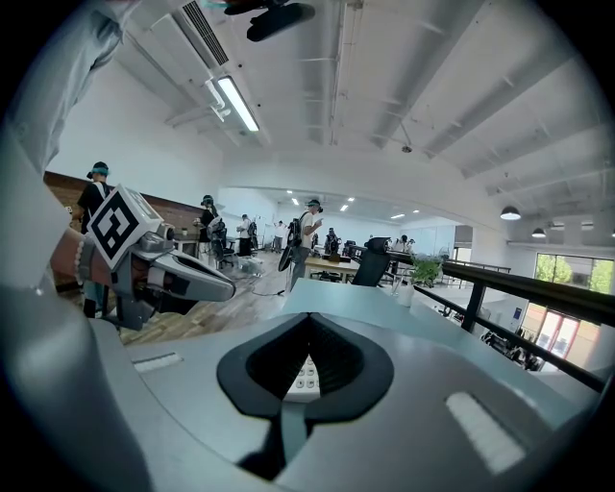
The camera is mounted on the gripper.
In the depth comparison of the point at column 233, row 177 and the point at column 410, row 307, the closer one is the point at column 410, row 307.
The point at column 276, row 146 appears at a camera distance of 3.25 m.
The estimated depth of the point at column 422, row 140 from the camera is 2.34 m.
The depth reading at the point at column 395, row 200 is 3.04 m.
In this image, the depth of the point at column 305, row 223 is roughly 2.05 m.
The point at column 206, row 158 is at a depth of 2.78 m.
